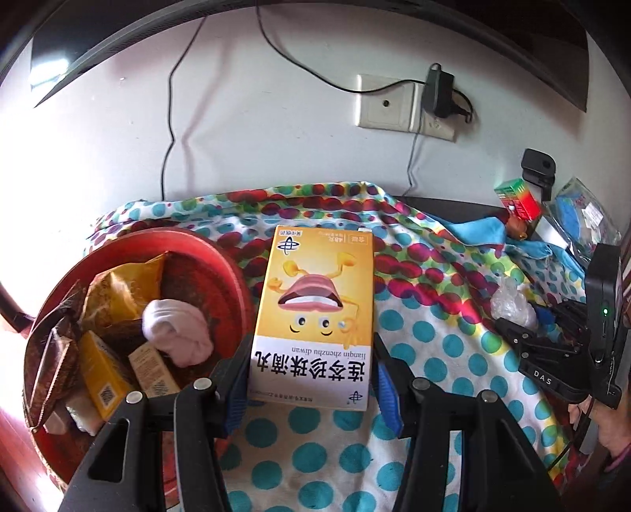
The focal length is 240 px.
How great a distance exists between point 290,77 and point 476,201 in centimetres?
41.5

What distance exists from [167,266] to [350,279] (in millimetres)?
258

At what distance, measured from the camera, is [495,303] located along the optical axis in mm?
210

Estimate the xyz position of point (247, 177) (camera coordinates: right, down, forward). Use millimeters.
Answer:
(-104, -154, 363)

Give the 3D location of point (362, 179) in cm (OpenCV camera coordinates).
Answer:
(8.4, -15.3, 37.5)

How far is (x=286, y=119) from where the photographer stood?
300 millimetres

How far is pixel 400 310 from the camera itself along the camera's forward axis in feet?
0.757

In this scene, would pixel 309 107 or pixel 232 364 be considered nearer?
pixel 232 364

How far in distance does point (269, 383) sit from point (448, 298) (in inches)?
8.86

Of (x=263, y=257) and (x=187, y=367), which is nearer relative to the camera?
(x=187, y=367)

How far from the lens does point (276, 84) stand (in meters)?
0.260

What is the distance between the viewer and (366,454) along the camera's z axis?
138 millimetres

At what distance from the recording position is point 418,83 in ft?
0.817

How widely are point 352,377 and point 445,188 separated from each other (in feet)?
1.383

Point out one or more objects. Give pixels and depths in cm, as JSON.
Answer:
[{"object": "yellow box", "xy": [313, 319], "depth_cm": 9.6}, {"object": "red bowl", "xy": [221, 256], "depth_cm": 22.7}]

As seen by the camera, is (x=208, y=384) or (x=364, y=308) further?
(x=364, y=308)

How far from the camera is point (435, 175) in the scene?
36.5cm

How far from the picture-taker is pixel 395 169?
0.361 m
